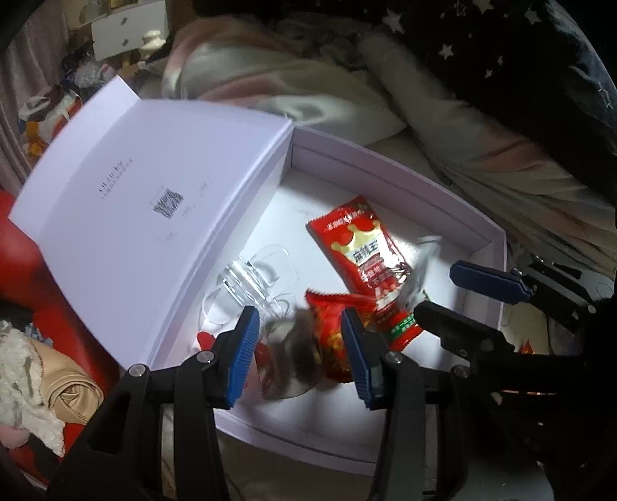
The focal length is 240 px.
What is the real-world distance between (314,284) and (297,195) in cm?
7.9

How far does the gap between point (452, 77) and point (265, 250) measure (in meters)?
0.256

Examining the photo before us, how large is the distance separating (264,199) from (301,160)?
2.05 inches

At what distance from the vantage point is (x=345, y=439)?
0.460 ft

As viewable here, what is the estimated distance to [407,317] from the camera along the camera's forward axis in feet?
0.524

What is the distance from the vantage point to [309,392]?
156mm

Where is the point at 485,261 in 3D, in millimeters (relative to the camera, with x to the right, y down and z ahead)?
(173, 8, 179)

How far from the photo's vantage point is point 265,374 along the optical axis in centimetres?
14.1

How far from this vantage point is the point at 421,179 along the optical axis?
0.565ft

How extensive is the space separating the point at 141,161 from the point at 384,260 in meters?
0.210

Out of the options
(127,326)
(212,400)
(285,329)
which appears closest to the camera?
(212,400)

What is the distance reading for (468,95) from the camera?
15.5 centimetres

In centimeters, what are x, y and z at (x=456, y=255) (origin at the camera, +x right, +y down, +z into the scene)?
(14.9, 0.2, 20.0)

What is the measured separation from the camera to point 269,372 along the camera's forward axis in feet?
0.460

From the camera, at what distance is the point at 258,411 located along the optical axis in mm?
148

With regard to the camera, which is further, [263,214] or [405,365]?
[263,214]

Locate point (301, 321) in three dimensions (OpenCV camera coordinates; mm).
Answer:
(-3, 47, 158)

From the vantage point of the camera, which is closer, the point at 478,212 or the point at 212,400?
the point at 212,400

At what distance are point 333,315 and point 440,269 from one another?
123mm

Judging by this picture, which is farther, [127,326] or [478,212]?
[478,212]

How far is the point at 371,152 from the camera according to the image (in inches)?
6.95

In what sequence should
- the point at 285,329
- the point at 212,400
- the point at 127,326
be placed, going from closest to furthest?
the point at 212,400 < the point at 127,326 < the point at 285,329

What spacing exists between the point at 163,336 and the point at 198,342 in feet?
0.153
